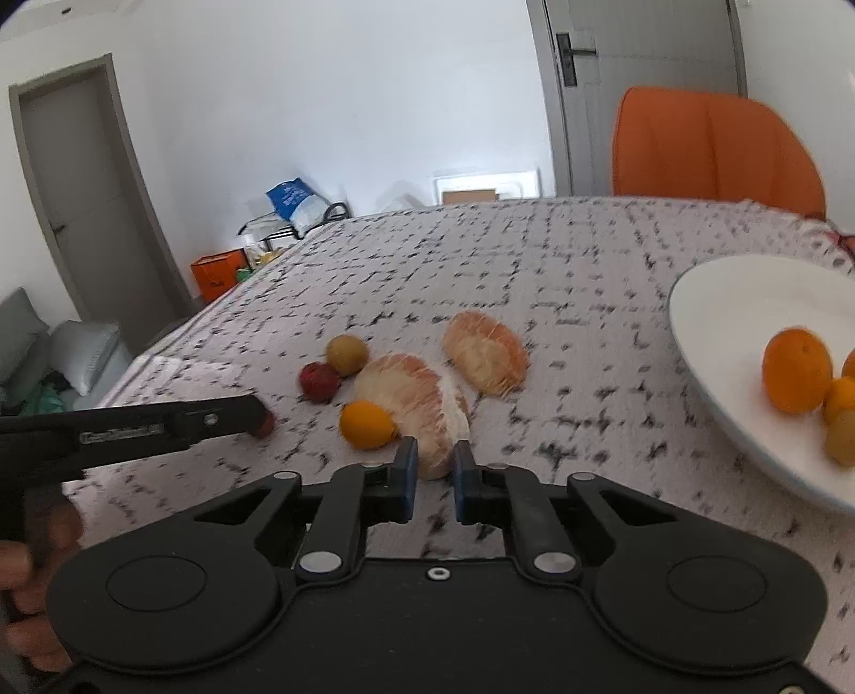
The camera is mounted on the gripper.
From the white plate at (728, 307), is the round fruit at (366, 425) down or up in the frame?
down

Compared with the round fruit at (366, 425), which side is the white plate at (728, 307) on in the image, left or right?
right

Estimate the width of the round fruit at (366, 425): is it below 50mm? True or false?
true

